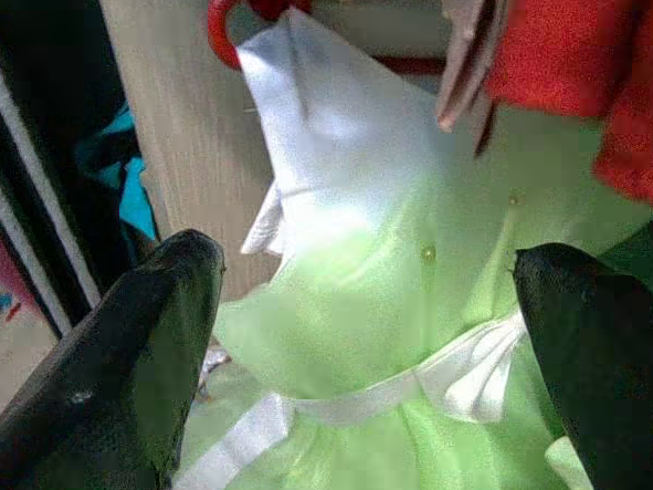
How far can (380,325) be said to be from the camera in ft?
0.783

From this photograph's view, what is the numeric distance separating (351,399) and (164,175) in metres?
0.336

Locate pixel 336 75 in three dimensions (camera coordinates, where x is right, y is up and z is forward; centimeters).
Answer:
(0.4, 6.8, 17.8)

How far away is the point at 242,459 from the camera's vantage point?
1.009 feet

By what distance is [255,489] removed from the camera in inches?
12.18

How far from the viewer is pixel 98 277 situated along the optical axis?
0.499 m

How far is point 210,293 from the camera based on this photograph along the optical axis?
93 millimetres

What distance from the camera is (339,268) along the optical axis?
221mm

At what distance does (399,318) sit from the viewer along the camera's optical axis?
0.781 feet

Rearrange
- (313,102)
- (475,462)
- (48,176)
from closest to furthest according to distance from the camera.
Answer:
1. (313,102)
2. (475,462)
3. (48,176)

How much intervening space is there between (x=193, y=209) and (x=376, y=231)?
36.1 centimetres

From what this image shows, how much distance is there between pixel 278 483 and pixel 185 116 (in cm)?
35.7

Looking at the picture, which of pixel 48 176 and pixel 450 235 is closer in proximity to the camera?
pixel 450 235

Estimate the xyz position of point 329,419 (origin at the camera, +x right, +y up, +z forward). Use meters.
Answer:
(0.002, -0.106, 0.273)

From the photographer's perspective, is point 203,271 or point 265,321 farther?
point 265,321

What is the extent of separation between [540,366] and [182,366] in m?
0.071

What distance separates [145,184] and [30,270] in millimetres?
141

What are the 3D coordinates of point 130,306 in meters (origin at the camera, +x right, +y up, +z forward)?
(-0.028, -0.009, 0.066)

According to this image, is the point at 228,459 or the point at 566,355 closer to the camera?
the point at 566,355

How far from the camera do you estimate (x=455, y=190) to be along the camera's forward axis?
218mm

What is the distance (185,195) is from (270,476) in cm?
32.2

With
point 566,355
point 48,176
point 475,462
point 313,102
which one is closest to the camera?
point 566,355

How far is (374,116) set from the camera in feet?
0.624
